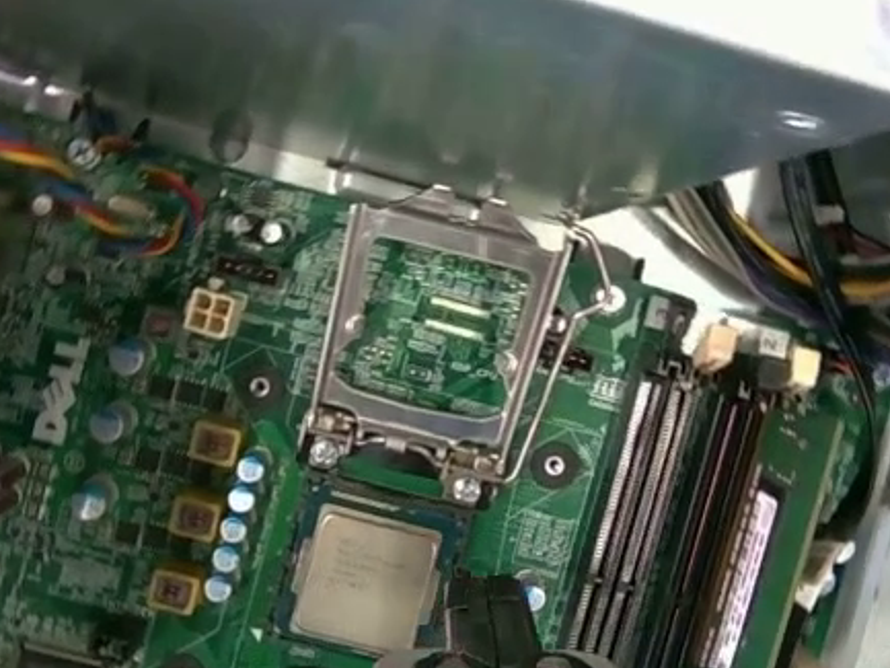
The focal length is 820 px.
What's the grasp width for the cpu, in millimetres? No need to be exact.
33
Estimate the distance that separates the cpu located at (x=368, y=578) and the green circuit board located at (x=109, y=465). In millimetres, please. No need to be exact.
70
